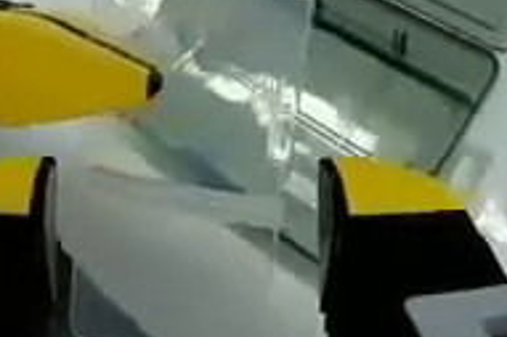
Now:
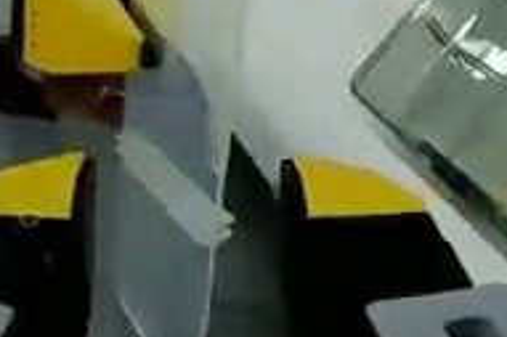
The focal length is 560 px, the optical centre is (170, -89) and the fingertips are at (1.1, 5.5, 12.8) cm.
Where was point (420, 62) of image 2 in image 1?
[163, 58]
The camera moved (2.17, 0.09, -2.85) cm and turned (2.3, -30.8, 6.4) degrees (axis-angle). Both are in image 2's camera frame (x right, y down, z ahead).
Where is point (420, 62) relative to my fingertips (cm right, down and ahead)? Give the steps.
Match in image 1: (163, 58)
Lens distortion: too large to triangulate
Depth ≈ 29.1 cm
Right of the camera ≈ 14.4 cm
Down from the camera ≈ 8.7 cm
From the fingertips = (right, down, depth) - fingertips = (14.4, 8.7, 29.1) - (1.1, 5.5, 12.8) = (13.3, 3.2, 16.3) cm
Between the fingers? no
